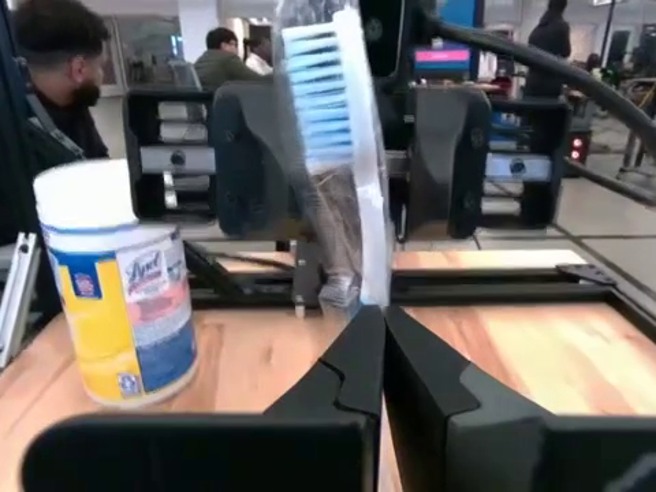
[request] Which lies at the greater depth: the toothbrush @ (338,123) or the spot at (397,71)?
[reply] Comparing the toothbrush @ (338,123) with the spot at (397,71), the object at greater depth is the spot at (397,71).
[request] please estimate depth for the spot at (649,79)
(in cm)
[reply] The camera is separated from the spot at (649,79) by 419.1 centimeters.
[request] Need to know if the spot at (242,168) is further from the camera than the spot at (397,290).
[reply] Nope.
[request] What is the distance between the spot at (626,331) and the toothbrush @ (338,123), measured point to point (cm)?
[reply] A straight line from the spot at (626,331) to the toothbrush @ (338,123) would be 57.5 centimeters long.
